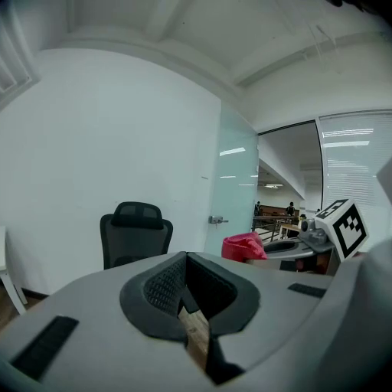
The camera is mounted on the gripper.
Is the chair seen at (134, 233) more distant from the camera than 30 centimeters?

yep

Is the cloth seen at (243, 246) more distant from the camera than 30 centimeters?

nope

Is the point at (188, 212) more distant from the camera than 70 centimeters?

yep

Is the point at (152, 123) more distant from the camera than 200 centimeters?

nope

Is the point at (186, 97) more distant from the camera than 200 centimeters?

nope

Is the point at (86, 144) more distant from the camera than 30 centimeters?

yep

